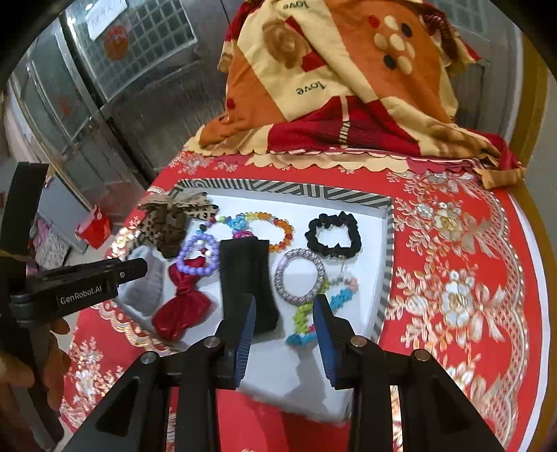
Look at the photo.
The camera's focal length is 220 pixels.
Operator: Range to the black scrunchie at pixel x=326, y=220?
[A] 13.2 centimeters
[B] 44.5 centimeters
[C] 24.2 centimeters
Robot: [C] 24.2 centimeters
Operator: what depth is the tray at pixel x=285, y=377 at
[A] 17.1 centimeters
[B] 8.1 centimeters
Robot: [A] 17.1 centimeters
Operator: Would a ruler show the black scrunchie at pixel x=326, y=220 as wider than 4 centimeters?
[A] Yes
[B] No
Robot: [A] Yes
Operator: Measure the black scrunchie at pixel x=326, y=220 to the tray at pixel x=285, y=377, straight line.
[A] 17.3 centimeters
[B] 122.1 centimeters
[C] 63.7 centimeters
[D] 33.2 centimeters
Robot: [A] 17.3 centimeters
